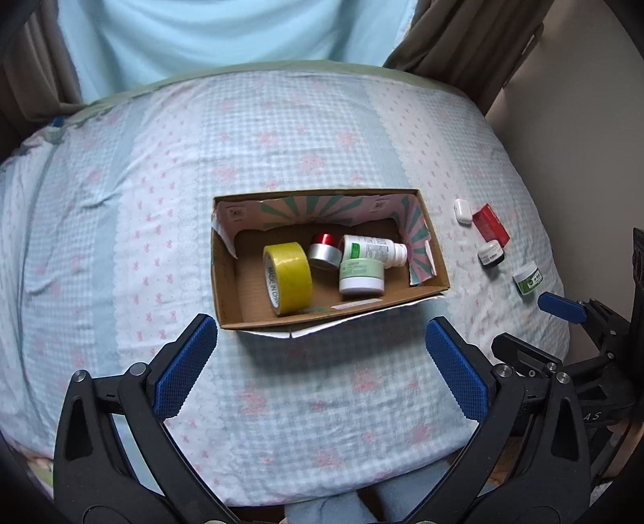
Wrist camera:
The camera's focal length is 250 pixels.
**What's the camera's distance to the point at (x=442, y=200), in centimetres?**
I'd estimate 49.7cm.

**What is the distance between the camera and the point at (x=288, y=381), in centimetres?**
Its depth is about 33.1cm.

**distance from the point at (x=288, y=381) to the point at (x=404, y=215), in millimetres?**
Somewhere around 332mm.

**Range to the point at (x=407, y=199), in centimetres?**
I'd estimate 39.1cm.

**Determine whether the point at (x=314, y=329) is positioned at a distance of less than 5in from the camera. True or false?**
False

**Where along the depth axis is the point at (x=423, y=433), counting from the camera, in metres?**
About 0.318m from the camera.

